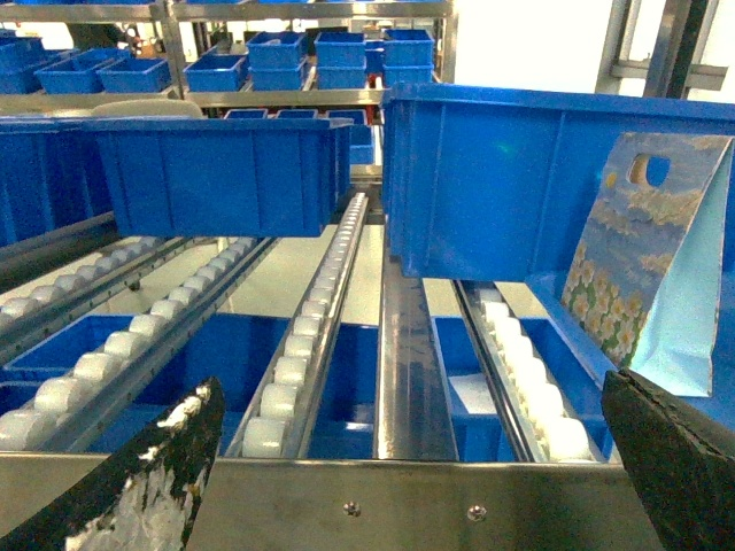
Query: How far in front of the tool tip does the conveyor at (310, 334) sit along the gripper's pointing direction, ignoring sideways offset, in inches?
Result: Roughly 9.8 in ahead of the tips.
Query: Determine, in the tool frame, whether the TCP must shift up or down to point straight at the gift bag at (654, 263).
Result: It's down.
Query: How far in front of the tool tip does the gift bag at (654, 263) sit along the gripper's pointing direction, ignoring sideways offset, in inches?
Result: Roughly 6.5 in ahead of the tips.
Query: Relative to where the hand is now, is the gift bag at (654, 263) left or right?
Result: Right, as far as I can tell.
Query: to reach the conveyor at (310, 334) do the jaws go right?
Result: no
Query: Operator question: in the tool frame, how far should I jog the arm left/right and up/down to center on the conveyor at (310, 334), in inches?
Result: Shift 2.6 in left and 6.7 in down.
